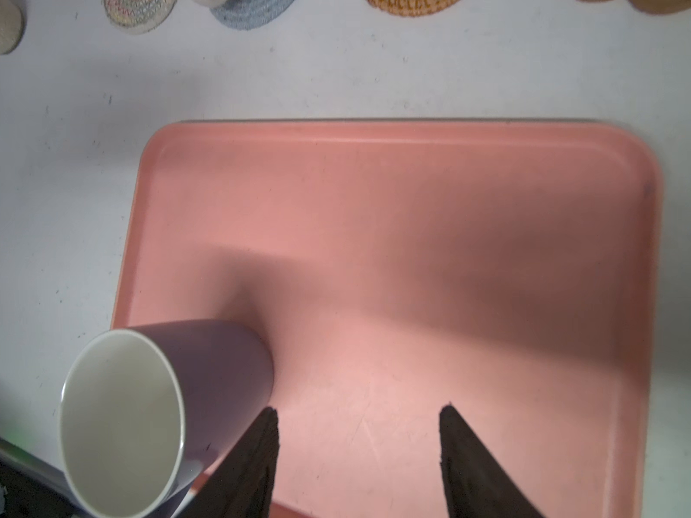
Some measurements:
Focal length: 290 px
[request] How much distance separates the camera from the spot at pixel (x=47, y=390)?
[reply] about 30.2 centimeters
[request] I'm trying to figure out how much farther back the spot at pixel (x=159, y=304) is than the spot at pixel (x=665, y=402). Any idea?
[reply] about 11.1 centimeters
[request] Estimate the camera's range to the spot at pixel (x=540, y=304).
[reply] about 17.3 centimeters
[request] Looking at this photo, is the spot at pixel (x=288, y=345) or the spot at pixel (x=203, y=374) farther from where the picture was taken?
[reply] the spot at pixel (x=288, y=345)
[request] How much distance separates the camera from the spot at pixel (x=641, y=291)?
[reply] about 15.2 centimeters
